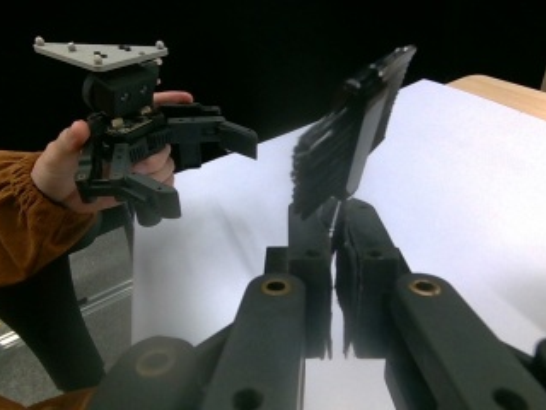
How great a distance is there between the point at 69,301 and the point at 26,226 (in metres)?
0.18

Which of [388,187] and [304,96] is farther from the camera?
[304,96]

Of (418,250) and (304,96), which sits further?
(304,96)

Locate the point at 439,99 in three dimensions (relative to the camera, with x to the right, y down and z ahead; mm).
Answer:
(244, -154, 527)

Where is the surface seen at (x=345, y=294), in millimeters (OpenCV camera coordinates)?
(17, 21, 85)

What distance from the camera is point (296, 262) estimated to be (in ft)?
0.25

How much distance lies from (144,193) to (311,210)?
0.18 m

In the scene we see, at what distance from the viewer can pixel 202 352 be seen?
63 mm

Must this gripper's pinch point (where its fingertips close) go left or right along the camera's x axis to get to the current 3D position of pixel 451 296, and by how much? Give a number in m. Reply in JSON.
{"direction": "right", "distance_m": 0.017}

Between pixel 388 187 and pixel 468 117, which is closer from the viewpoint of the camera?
pixel 388 187

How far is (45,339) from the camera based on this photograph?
0.48 m

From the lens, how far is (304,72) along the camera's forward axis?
0.94 m

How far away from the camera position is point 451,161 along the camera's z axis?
0.40 meters

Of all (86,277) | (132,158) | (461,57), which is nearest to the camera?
(132,158)

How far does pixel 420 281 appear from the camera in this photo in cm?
7.0

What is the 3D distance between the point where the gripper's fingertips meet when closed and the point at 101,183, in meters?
0.19

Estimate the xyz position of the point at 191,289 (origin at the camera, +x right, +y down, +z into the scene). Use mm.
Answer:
(-76, 80, 356)

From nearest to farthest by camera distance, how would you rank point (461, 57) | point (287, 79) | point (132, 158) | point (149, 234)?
point (132, 158) → point (149, 234) → point (287, 79) → point (461, 57)

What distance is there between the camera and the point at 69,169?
0.31 metres

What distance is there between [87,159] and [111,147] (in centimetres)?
3.4

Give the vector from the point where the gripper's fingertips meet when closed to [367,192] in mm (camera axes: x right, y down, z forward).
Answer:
(89, -20, 289)

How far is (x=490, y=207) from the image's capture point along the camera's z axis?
33.1 cm

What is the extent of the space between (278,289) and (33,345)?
54.2cm

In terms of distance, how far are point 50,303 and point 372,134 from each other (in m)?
0.50

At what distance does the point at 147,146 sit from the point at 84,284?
1406 mm

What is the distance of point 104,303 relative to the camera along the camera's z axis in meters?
1.38

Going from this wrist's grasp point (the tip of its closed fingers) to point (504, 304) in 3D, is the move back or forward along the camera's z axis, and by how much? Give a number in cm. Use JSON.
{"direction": "forward", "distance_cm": 14.2}
